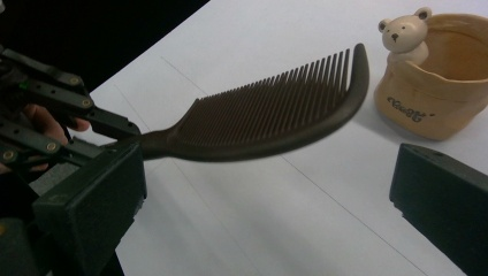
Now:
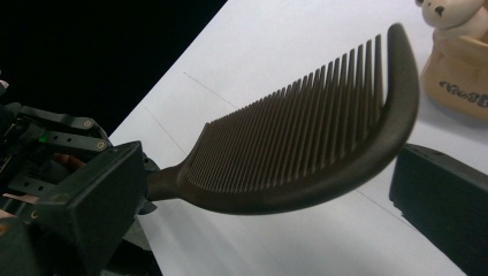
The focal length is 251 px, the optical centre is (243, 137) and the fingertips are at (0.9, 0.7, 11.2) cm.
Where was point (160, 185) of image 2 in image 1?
[148, 145]
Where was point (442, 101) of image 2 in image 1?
[387, 114]
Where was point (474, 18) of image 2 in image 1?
[418, 48]
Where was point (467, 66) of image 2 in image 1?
[409, 85]
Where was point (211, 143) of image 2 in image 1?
[202, 113]
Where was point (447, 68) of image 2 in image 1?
[394, 86]
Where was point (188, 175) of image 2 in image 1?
[178, 137]
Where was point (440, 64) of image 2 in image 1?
[390, 82]
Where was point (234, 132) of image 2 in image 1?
[226, 105]
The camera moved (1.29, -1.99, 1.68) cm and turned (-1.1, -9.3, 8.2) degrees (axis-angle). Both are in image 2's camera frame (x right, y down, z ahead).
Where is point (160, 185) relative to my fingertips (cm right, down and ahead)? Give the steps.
In image 1: (148, 145)
Lens distortion: small
With the camera's turn undone = (148, 145) rotated by (1.1, 9.3, -8.2) degrees = (194, 150)
Shift in y = 150 − 185 = -35 px
Pixels from centre = 150 − 137 = 13 px
Depth = (focal length × move down − pixels from centre × move ahead) ÷ shift = (251 × (-1.99) − 13 × 1.68) ÷ (-35) = (-499.49 − 21.84) ÷ (-35) = -521.33 ÷ (-35) = 14.9 cm
Right of the camera = (x − centre x) × depth ÷ focal length = (160 − 243) × 14.9 ÷ 251 = -4.9 cm
Down from the camera = (y − centre y) × depth ÷ focal length = (185 − 137) × 14.9 ÷ 251 = 2.8 cm
From the fingertips = (right, down, depth) − fingertips = (-4.9, 2.8, 14.9) − (0.9, 0.7, 11.2) = (-5.8, 2.1, 3.7) cm
Between the fingers? no
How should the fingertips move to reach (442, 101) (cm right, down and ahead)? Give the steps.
In image 1: (387, 114)
Lens distortion: small
With the camera's turn undone = (387, 114) rotated by (1.1, 9.3, -8.2) degrees = (442, 80)
Shift in y = 80 − 101 = -21 px
Pixels from centre = 80 − 137 = -57 px
Depth = (focal length × move down − pixels from centre × move ahead) ÷ shift = (251 × (-1.99) − (-57) × 1.68) ÷ (-21) = (-499.49 − (-95.76)) ÷ (-21) = -403.73 ÷ (-21) = 19.2 cm
Right of the camera ≈ 15.4 cm
Down from the camera ≈ -2.8 cm
From the fingertips = (right, down, depth) − fingertips = (15.4, -2.8, 19.2) − (0.9, 0.7, 11.2) = (14.5, -3.5, 8.0) cm
Between the fingers? no
